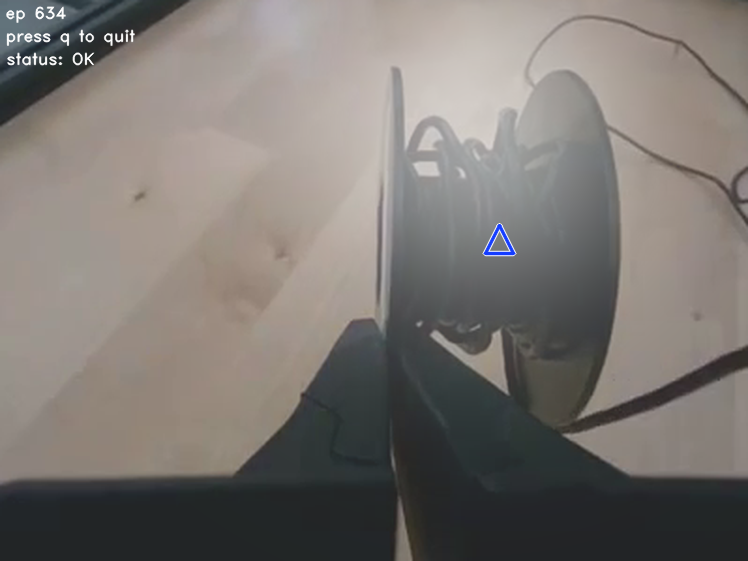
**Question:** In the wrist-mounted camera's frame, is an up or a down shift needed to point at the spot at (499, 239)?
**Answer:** up

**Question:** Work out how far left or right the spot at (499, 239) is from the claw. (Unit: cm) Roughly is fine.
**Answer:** right by 2

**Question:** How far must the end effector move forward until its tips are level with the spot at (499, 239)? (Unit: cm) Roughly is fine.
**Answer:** 1

